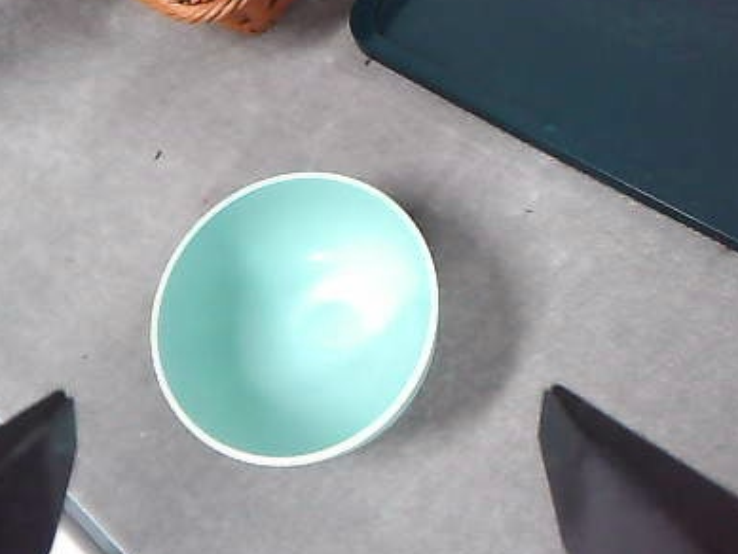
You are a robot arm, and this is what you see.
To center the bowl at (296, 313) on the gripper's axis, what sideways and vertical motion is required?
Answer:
0.5 centimetres to the left; 11.1 centimetres down
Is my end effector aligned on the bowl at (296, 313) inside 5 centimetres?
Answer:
Nope
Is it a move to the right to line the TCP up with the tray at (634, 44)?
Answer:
Yep
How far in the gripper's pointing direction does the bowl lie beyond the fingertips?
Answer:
About 23.9 centimetres
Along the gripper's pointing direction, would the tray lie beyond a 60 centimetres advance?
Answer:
Nope
